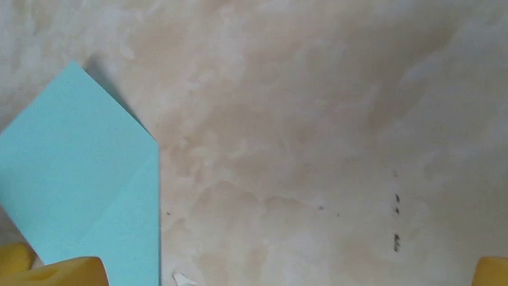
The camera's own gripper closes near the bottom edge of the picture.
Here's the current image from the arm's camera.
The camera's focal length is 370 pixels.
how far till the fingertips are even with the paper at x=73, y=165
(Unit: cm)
around 13.0 centimetres

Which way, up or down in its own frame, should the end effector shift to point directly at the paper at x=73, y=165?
down

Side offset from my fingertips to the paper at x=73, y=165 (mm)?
left: 134 millimetres

